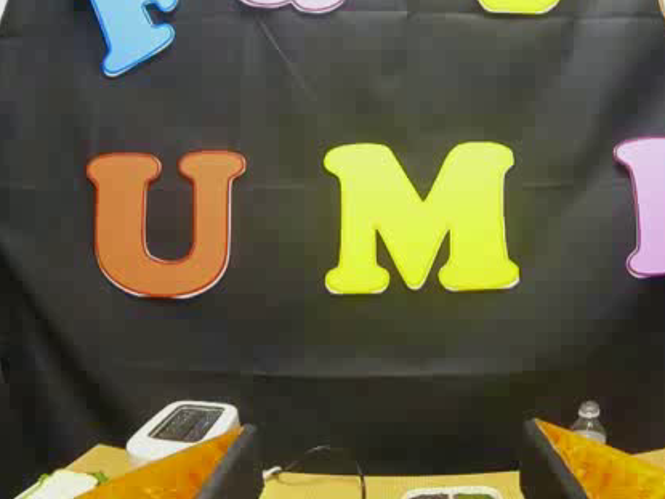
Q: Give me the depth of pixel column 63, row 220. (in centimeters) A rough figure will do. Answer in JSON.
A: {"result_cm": 91}
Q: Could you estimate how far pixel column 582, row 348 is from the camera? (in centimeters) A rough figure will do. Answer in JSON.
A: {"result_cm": 83}
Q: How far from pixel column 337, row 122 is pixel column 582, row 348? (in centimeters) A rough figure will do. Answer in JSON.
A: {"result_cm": 65}
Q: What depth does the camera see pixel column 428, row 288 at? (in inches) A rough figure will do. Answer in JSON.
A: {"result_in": 34}
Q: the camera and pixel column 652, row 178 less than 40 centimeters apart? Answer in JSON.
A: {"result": false}
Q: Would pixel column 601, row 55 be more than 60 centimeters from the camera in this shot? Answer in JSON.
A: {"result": true}
